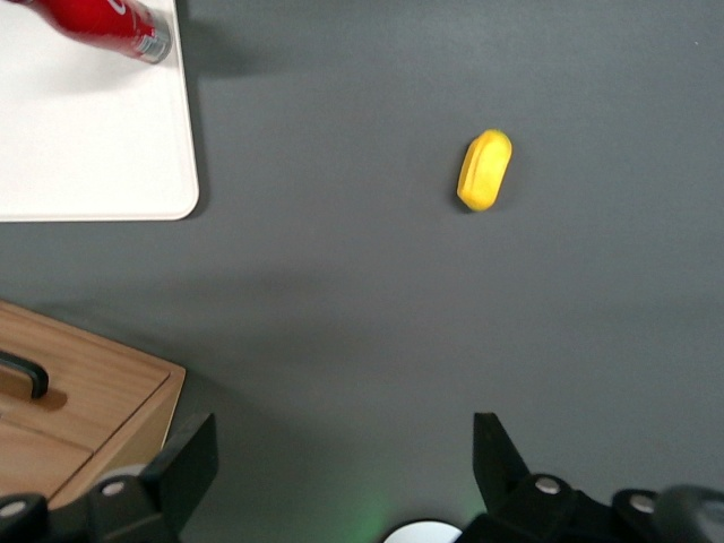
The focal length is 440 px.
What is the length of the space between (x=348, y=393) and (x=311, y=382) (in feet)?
0.16

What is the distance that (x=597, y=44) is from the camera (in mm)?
441

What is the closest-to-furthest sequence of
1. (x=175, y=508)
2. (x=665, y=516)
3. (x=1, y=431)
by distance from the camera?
(x=665, y=516)
(x=175, y=508)
(x=1, y=431)

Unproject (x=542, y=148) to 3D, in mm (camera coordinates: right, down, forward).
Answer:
(190, -134, 471)

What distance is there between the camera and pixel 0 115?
1.546 ft

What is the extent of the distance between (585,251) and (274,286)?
14.49 inches

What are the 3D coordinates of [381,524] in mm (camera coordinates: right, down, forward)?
(21, 368, 630)

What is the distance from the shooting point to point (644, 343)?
1.765ft

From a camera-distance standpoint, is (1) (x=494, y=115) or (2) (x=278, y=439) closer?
(1) (x=494, y=115)

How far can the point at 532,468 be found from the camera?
0.60m

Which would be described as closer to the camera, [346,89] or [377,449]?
[346,89]

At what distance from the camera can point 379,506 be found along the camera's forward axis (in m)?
0.62

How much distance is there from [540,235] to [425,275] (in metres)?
0.14

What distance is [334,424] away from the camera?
1.903 feet

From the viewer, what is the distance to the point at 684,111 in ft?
1.50

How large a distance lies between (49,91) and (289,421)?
474 mm

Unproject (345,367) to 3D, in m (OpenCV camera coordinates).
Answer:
(-0.028, 0.121, 0.555)

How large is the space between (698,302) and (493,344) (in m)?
0.25

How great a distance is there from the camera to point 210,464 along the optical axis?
13.8 centimetres

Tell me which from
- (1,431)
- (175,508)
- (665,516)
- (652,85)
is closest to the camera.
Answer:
(665,516)

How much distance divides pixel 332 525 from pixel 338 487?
7.2 centimetres

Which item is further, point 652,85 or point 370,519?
point 370,519

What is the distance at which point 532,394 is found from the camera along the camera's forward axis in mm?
562
